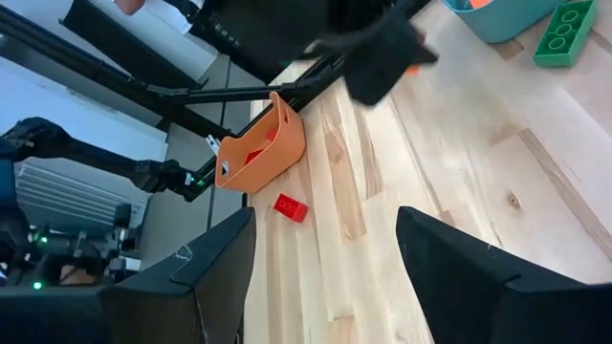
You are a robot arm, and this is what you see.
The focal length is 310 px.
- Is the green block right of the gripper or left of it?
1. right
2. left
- 1
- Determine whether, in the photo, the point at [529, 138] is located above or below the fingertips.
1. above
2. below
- 1
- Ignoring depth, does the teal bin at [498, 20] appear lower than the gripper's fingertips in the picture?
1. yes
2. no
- 2
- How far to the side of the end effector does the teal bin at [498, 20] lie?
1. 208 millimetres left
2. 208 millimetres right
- 2
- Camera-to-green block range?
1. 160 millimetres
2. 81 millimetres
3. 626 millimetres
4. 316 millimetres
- 4
